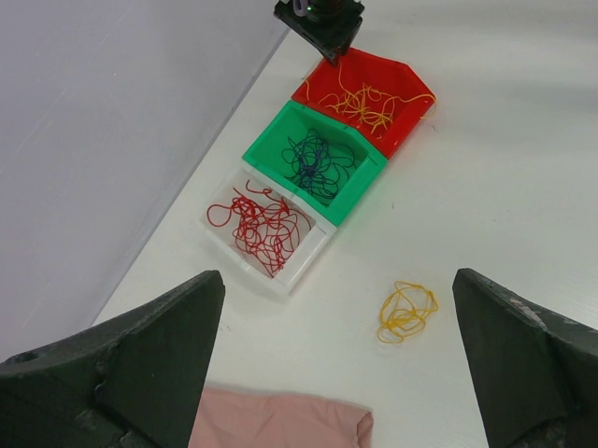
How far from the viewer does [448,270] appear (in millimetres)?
491

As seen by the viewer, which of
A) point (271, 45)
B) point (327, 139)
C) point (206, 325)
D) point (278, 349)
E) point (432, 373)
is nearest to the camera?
point (206, 325)

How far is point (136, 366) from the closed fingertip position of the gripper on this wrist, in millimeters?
77

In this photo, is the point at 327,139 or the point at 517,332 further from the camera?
the point at 327,139

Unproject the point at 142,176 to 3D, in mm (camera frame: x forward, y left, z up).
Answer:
(734, 269, 82)

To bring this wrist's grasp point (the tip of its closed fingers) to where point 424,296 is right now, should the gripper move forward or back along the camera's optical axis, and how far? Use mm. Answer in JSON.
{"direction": "forward", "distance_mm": 343}

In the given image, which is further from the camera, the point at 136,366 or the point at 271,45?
the point at 271,45

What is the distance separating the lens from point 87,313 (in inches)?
29.08

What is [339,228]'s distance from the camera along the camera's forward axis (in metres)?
0.587

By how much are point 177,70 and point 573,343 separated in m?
0.752

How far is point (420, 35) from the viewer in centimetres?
67.0

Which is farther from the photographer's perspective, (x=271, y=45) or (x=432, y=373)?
(x=271, y=45)

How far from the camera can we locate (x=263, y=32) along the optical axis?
823mm

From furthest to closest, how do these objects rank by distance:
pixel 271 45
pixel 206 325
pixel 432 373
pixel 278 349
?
pixel 271 45 → pixel 278 349 → pixel 432 373 → pixel 206 325

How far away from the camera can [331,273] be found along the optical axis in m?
0.564

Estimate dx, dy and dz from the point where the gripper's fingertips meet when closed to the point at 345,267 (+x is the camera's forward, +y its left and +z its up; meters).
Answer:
(0.409, -0.050, -0.041)

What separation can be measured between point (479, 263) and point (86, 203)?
0.600 meters

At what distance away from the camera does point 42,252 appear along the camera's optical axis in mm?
655

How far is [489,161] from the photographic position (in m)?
0.523

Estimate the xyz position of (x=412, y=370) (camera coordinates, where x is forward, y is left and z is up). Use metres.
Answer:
(0.464, -0.134, -0.173)

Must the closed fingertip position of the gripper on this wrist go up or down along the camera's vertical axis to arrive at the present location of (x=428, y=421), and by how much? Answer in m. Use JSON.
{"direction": "down", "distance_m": 0.201}

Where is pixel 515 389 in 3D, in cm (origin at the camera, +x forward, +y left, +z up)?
(9.1, -5.2, -4.0)

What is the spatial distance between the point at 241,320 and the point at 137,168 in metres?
0.329

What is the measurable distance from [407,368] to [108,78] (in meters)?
0.598

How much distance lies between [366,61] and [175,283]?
18.39 inches

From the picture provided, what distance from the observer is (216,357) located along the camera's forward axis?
1.942 ft

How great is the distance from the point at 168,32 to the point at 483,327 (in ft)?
2.362
